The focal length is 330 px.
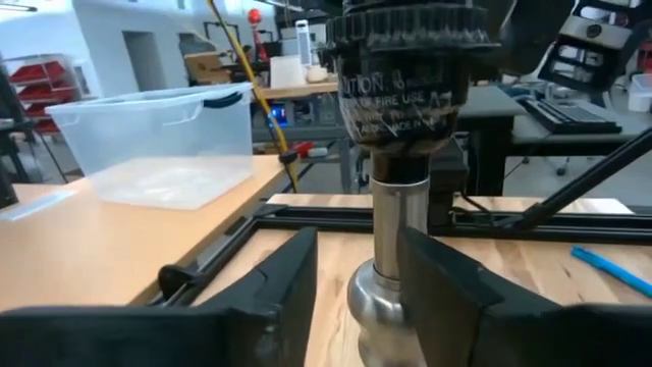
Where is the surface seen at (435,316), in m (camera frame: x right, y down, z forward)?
(0.025, 0.031, 0.078)

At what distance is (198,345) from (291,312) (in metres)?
0.04

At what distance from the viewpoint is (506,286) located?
6.7cm

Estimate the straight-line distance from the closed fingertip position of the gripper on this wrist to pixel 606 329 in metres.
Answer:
0.08

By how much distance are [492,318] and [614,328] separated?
0.02 meters

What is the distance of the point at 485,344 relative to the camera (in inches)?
2.31

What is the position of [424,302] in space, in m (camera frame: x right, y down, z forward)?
(0.024, 0.029, 0.084)

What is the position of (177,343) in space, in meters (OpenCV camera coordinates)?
(-0.016, 0.017, 0.035)

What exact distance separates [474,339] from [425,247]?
0.097ft

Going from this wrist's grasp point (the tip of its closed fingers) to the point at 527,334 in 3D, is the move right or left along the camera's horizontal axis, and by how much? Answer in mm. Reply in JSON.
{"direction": "right", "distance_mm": 19}

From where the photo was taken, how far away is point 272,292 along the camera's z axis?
64 millimetres

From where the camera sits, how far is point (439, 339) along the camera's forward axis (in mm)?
76

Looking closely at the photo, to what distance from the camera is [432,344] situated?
0.08 meters

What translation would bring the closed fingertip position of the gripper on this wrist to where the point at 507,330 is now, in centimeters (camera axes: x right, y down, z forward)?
(1.9, 0.4, -5.7)

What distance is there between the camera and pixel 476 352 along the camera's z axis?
0.202ft

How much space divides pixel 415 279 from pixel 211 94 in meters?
0.58

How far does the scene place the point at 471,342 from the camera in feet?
0.21

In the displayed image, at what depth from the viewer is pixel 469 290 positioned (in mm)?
66

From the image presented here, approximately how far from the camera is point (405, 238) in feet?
0.32

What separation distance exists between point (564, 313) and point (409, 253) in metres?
0.05
